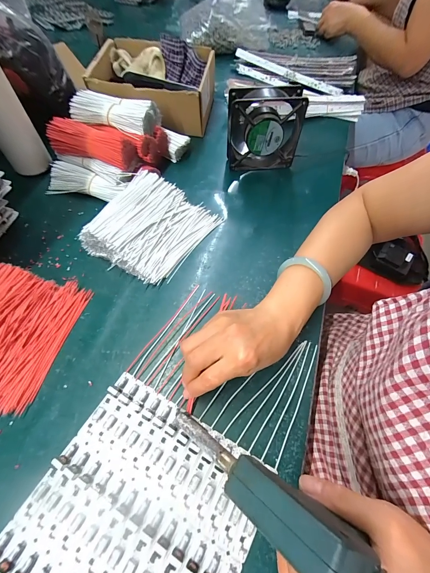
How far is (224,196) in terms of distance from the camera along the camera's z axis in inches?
17.83

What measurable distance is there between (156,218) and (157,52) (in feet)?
1.36

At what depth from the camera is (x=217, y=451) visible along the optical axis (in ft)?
0.66

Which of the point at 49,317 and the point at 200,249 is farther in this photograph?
the point at 200,249

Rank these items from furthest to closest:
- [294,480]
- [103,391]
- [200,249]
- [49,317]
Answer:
[200,249] > [49,317] > [103,391] > [294,480]

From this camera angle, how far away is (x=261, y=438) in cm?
26.3

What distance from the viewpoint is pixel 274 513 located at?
0.15m

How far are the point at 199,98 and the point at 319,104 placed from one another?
0.878 ft

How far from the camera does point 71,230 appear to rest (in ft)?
1.37

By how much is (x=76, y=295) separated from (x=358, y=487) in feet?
1.32

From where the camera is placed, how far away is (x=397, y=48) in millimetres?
755

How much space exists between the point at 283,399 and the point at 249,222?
267mm

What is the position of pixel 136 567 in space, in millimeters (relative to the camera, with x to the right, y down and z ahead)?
(-65, 233, 212)

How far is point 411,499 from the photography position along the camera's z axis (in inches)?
7.04

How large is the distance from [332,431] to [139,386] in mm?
233

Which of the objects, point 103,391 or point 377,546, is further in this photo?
point 103,391

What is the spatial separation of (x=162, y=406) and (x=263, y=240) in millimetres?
271

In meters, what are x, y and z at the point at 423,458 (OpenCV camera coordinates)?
(0.146, 0.121, 0.174)

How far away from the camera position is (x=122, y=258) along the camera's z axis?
0.36 meters

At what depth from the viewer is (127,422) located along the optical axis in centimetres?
27.2

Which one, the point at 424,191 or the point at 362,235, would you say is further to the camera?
the point at 362,235

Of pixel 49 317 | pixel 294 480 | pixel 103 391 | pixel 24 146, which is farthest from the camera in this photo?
pixel 24 146

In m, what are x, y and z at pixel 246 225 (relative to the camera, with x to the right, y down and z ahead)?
(0.051, -0.097, 0.416)
